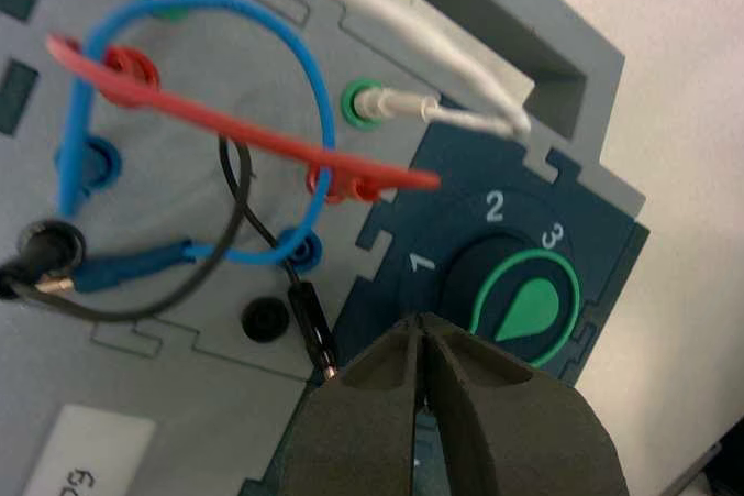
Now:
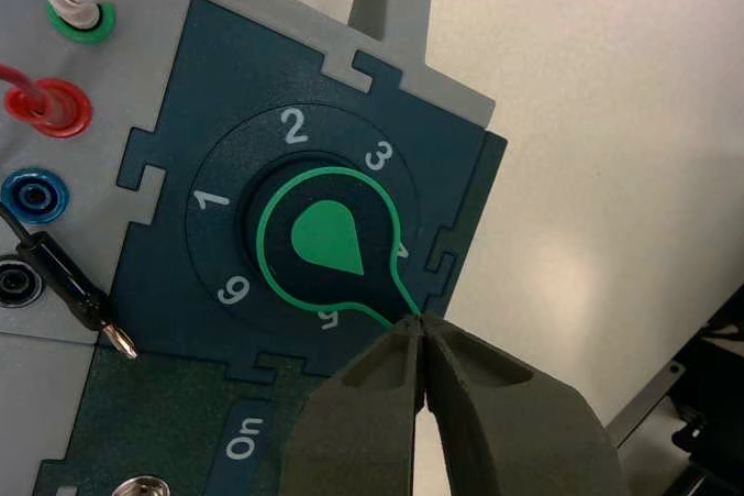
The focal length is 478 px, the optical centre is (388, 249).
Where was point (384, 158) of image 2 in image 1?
[555, 239]
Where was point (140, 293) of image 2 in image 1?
[352, 338]
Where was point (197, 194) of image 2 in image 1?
[412, 257]
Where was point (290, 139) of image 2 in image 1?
[490, 217]
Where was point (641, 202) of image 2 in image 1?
[710, 284]
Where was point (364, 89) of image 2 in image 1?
[551, 180]
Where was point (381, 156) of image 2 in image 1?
[554, 237]
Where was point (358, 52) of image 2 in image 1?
[552, 149]
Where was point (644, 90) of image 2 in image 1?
[724, 182]
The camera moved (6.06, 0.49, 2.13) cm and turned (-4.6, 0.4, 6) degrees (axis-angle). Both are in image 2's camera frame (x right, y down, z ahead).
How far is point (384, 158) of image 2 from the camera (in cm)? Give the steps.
In image 1: (555, 239)
Lens distortion: small
Without the rotation = (555, 239) rotated by (4.6, -0.4, -6) degrees = (548, 183)
Parallax in x = 548 - 384 = 164 px
Pixels from centre = 548 - 388 = 160 px
Depth = (focal length × move right - pixels from centre × move ahead) / parallax = (478 × 6.06 - 160 × 2.13) / 164 = (2896.68 - 340.8) / 164 = 2555.88 / 164 = 15.6 cm
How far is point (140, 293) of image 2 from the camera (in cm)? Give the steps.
In image 1: (352, 338)
Lens distortion: small
Without the rotation = (352, 338) rotated by (4.6, -0.4, -6) degrees = (356, 302)
Parallax in x = 356 - 140 = 216 px
Pixels from centre = 356 - 388 = -32 px
Depth = (focal length × move right - pixels from centre × move ahead) / parallax = (478 × 6.06 - (-32) × 2.13) / 216 = (2896.68 - (-68.16)) / 216 = 2964.84 / 216 = 13.7 cm
